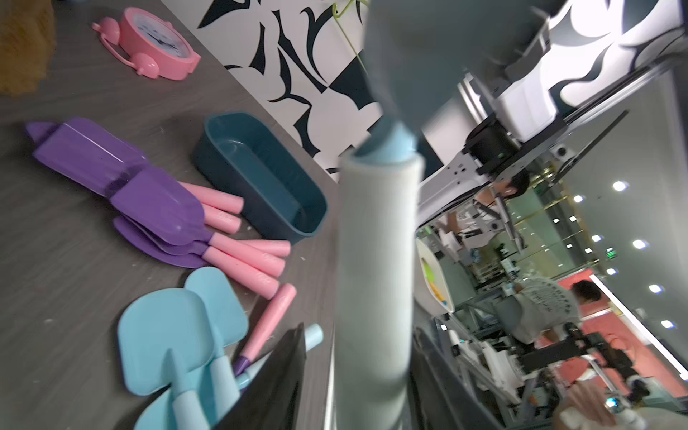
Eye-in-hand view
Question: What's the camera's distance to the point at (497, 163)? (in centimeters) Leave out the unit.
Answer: 40.6

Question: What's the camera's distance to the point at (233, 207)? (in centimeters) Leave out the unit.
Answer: 36.1

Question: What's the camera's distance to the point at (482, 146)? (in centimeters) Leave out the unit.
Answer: 41.9

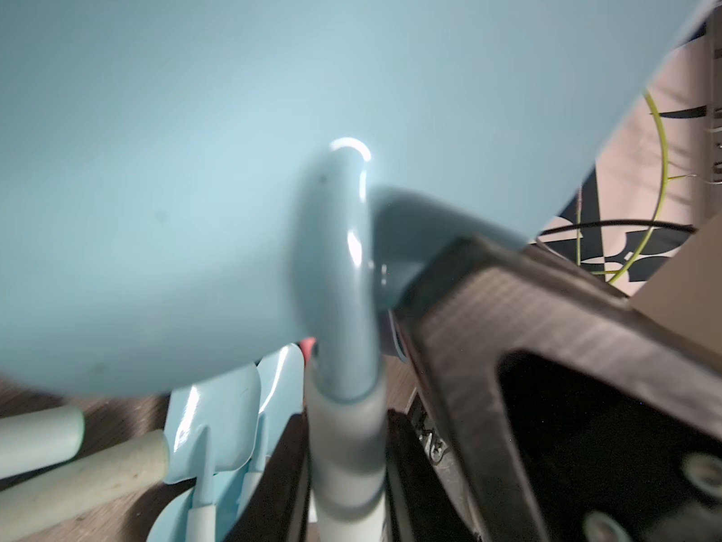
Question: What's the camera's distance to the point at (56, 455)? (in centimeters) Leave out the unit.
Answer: 14.1

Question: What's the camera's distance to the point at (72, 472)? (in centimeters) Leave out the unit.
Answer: 14.5

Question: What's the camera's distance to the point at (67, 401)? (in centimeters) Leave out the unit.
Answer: 16.2

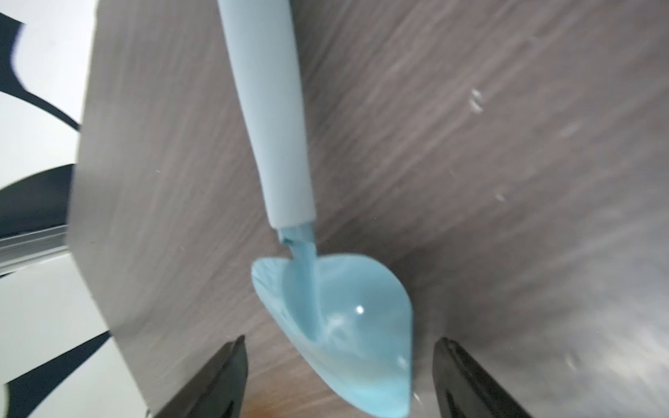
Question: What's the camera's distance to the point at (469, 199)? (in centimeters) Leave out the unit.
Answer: 8.5

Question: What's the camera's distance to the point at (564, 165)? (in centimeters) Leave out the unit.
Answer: 7.1

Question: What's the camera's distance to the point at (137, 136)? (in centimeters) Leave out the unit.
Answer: 19.2

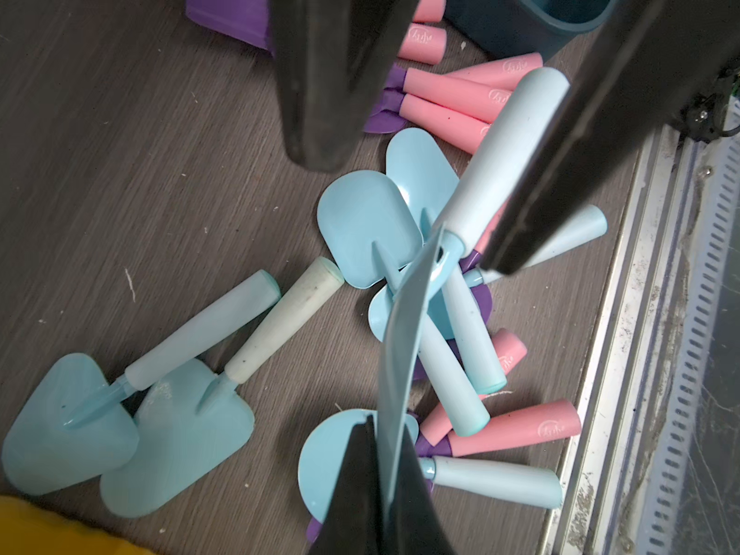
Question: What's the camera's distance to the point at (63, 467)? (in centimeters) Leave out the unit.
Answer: 18.9

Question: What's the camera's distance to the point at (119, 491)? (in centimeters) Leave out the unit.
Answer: 19.5

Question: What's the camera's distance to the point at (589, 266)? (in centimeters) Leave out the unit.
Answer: 29.4

